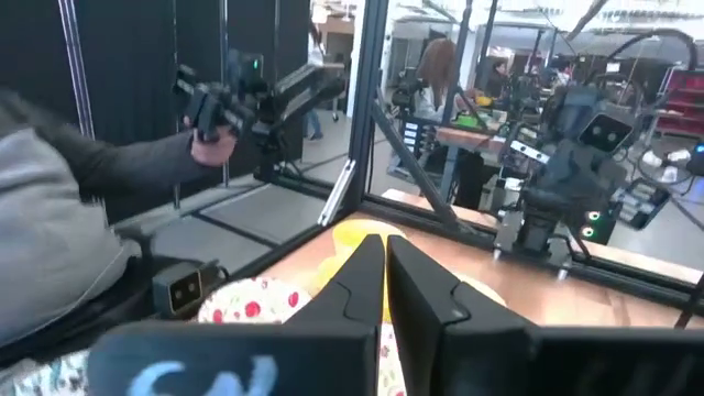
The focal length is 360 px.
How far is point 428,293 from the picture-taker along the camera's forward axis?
0.072 metres

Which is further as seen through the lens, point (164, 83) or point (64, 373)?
point (164, 83)

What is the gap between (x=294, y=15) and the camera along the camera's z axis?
3.224 meters

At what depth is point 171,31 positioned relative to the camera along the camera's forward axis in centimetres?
243.7

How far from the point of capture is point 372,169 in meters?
0.841

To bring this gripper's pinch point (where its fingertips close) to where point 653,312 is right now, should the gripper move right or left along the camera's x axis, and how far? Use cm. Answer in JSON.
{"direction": "right", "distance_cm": 45.7}

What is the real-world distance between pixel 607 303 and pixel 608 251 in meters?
0.177

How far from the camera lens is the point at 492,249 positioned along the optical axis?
0.696 m

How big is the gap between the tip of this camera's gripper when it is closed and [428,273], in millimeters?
30

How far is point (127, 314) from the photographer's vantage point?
0.467 m

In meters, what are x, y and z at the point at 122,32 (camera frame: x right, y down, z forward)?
(-1.404, -1.012, 2.212)

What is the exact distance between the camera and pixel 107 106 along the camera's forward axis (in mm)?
2273

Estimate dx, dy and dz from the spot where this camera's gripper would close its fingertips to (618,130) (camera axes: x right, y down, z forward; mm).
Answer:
(321, -100, 333)

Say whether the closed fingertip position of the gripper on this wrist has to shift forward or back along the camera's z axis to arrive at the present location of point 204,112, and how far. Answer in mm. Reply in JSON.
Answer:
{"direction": "forward", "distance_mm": 405}

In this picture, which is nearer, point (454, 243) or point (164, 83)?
point (454, 243)

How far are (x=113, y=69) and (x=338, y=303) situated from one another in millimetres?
2746

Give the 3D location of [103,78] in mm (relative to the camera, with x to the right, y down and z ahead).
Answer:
(-1516, -725, 2207)

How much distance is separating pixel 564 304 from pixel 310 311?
2.034 ft

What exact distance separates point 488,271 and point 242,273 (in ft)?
1.373

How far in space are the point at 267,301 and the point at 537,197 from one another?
0.466 m

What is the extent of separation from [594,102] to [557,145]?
72 millimetres

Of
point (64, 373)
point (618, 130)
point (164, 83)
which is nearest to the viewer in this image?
point (64, 373)

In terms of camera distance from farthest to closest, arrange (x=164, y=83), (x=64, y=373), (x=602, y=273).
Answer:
(x=164, y=83) → (x=602, y=273) → (x=64, y=373)

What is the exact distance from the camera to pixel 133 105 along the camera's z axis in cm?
240.4

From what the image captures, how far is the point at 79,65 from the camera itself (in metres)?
2.084

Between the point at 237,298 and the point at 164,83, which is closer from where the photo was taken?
the point at 237,298

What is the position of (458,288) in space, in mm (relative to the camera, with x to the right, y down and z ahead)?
(21, 18, 72)
